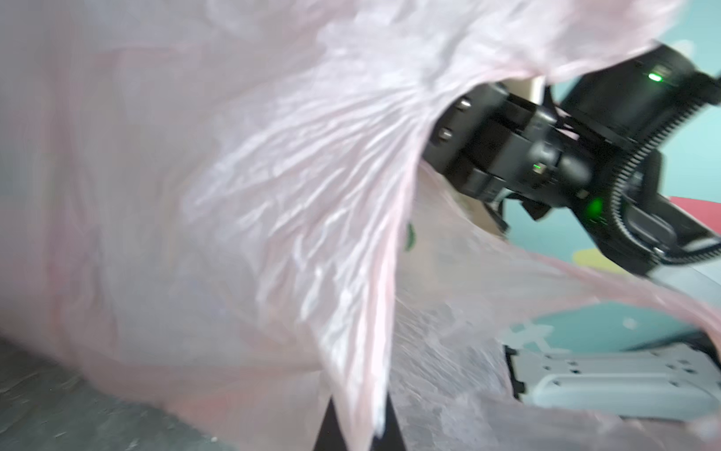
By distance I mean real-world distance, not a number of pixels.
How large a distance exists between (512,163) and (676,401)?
34.9 centimetres

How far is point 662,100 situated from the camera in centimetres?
16.6

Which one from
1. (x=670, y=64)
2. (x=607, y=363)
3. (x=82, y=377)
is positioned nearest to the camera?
(x=670, y=64)

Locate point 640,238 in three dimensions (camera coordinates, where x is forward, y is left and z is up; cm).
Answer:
(21.7, -20.3, -0.8)

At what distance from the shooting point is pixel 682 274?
0.24 m

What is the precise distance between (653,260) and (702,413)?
0.23m

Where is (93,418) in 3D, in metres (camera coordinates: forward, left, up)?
(0.218, 0.192, -0.129)

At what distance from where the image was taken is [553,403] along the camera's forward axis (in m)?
0.37

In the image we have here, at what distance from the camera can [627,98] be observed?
17.3cm

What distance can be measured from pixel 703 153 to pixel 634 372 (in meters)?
0.39

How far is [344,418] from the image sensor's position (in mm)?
71

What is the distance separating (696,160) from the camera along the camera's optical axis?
19.32 inches

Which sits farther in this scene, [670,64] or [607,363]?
[607,363]

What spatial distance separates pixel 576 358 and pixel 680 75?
0.34m

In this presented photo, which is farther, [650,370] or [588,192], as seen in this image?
[650,370]

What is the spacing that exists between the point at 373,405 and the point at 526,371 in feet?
1.30

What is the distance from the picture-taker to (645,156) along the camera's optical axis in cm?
18.9

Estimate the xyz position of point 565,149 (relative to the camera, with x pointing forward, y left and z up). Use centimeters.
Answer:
(20.6, -14.2, 5.0)

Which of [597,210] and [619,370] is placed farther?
[619,370]

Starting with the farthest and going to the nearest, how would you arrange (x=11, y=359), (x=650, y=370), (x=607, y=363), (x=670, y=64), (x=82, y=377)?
1. (x=607, y=363)
2. (x=650, y=370)
3. (x=82, y=377)
4. (x=11, y=359)
5. (x=670, y=64)

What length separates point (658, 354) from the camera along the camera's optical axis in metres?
0.36

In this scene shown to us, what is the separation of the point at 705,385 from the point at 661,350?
0.05 metres

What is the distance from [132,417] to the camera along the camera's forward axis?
0.23 metres
